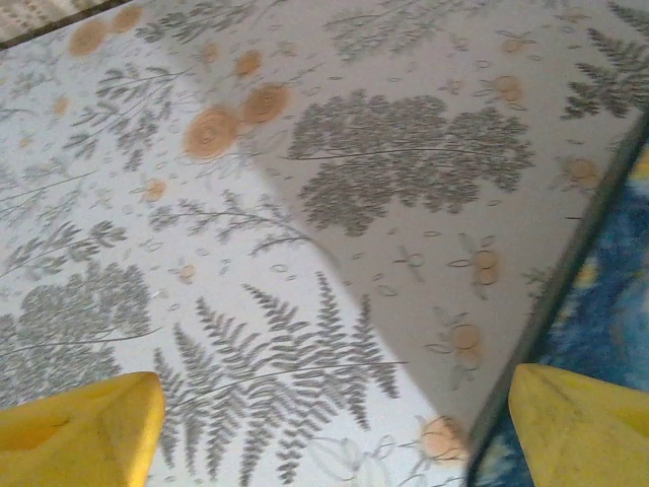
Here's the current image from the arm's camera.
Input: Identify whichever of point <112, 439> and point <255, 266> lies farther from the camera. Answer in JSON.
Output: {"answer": "point <255, 266>"}
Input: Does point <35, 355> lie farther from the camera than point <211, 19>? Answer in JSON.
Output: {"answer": false}
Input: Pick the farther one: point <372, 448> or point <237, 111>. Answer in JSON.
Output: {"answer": "point <237, 111>"}
